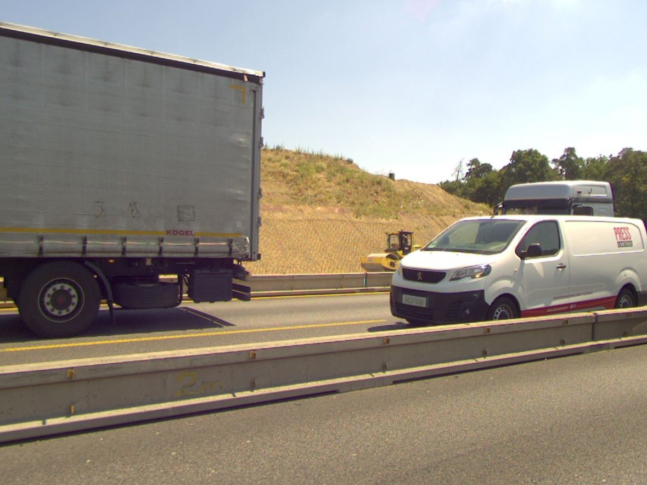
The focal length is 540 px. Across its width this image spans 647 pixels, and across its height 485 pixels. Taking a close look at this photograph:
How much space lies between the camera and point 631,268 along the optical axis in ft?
32.7

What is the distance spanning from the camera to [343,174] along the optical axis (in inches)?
2464

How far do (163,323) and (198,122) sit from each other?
3018 millimetres

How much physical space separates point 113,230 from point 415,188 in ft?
203

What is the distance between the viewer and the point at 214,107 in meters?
8.25

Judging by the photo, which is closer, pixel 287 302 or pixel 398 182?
pixel 287 302

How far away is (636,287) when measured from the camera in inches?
403

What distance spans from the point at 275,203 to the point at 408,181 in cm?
6106

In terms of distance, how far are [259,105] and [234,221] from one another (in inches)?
74.6

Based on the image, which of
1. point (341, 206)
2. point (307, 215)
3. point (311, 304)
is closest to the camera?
point (311, 304)

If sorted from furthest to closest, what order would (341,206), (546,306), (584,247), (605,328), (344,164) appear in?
(344,164) → (341,206) → (584,247) → (546,306) → (605,328)

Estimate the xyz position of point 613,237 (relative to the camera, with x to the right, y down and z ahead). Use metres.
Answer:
(5.06, -0.09, 9.74)

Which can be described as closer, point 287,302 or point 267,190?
point 267,190

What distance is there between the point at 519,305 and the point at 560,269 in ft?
3.45

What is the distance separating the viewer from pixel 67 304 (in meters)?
9.07

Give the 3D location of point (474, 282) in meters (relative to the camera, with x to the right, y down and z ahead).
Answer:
(2.23, 0.57, 8.12)

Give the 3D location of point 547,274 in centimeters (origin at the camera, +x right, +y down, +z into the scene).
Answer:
(345, 48, 856)

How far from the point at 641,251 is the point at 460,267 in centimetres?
418

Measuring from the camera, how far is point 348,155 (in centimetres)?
6750

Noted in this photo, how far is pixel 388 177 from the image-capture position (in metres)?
67.2

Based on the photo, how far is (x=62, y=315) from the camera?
860 cm

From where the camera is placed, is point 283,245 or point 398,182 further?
point 398,182

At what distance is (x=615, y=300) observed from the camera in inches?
388
